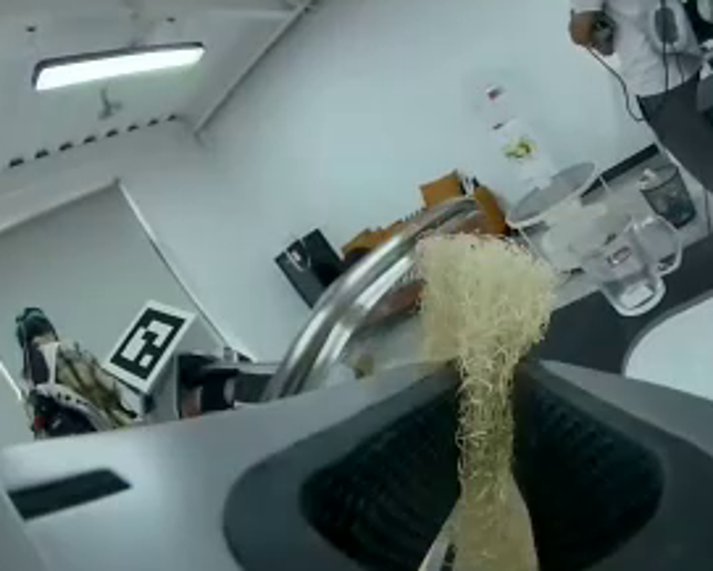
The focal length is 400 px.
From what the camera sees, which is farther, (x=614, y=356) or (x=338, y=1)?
(x=338, y=1)

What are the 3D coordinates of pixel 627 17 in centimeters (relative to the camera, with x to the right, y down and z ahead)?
(83.0, -84.0, 86.4)

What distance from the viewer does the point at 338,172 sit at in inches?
145.38

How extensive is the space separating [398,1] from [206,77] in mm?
2147

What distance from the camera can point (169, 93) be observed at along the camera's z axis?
3625 mm

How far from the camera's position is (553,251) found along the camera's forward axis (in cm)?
198.8

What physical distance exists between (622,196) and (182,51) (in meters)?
3.13

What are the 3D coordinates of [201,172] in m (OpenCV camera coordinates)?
(-1.719, -1.131, 4.329)

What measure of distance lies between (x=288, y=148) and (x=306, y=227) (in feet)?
2.70

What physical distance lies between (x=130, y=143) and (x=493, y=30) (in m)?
3.67

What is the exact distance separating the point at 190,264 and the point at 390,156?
2257 millimetres

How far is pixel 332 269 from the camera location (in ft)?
13.84

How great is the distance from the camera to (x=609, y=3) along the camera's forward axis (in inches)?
34.52

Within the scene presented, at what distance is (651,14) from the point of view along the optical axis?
812 mm

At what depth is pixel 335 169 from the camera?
3696 mm

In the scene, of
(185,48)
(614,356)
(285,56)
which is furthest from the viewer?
(285,56)

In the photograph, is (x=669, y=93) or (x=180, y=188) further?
(x=180, y=188)

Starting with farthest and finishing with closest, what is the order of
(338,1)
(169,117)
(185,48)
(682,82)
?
1. (169,117)
2. (338,1)
3. (185,48)
4. (682,82)

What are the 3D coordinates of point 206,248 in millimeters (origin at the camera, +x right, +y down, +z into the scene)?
(-1524, -325, 4210)

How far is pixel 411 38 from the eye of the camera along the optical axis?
2712 millimetres

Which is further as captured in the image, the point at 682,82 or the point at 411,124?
the point at 411,124

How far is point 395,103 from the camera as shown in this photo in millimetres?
3066

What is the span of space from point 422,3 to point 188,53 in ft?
5.77
